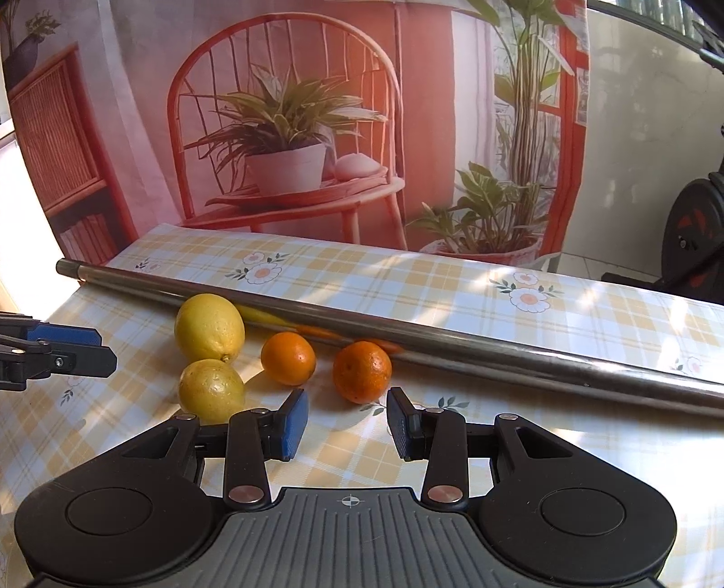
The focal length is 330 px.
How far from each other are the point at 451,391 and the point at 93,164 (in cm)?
66.2

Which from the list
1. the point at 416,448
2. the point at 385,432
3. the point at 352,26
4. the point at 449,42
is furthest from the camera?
the point at 449,42

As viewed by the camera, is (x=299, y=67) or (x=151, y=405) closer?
(x=151, y=405)

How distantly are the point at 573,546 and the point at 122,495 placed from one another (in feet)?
0.266

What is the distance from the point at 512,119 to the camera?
1.796ft

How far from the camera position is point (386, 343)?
22.7 centimetres

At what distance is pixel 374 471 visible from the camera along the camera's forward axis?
0.594 feet

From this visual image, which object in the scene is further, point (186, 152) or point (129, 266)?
point (186, 152)

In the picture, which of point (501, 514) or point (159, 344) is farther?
point (159, 344)

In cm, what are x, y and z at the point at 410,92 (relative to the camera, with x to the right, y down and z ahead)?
(11.3, -39.8, 49.8)

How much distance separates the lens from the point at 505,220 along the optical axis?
70.3 centimetres

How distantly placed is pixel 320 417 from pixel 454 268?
0.201 m

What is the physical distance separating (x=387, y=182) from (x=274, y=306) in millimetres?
452

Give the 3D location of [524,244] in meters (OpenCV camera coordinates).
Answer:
(0.444, -0.180, 0.747)

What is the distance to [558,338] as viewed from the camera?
23.5 centimetres

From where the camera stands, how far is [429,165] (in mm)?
606

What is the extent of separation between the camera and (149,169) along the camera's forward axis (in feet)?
1.609

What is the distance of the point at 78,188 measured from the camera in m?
0.453

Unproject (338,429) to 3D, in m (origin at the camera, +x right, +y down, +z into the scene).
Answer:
(-0.005, 0.071, 0.206)

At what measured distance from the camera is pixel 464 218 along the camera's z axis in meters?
0.697

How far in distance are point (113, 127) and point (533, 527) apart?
0.679m

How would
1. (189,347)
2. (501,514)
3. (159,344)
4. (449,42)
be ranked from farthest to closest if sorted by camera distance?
(449,42), (159,344), (189,347), (501,514)

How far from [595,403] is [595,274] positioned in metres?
1.164
